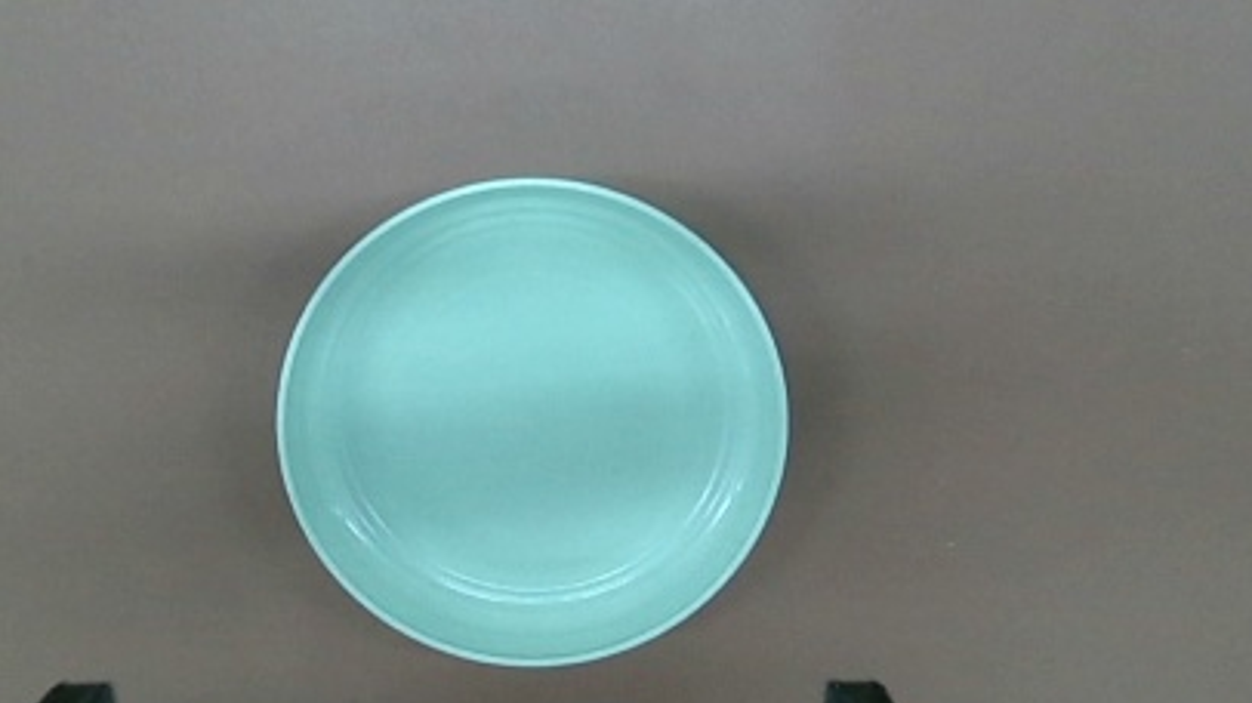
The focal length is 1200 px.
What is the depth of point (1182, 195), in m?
0.475
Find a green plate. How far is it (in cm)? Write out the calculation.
Position in the image: (535, 383)
Endpoints: (356, 247), (708, 598)
Size in the image = sqrt((708 - 356)^2 + (598 - 247)^2) = 497 px
True size: about 19.6 cm
Depth = focal length * true size / size in the image = 1200 * 19.6 / 497 = 47.3 cm
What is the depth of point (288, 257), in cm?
47.7
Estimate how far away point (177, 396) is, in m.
0.486
